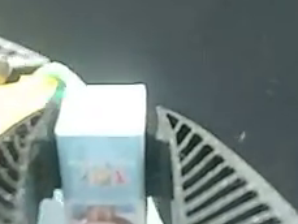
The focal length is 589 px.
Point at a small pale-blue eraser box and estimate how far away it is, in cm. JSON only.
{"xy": [100, 206], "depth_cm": 12.1}
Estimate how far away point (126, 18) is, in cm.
53.1
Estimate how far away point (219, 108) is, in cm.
46.4
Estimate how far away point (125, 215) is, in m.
0.12
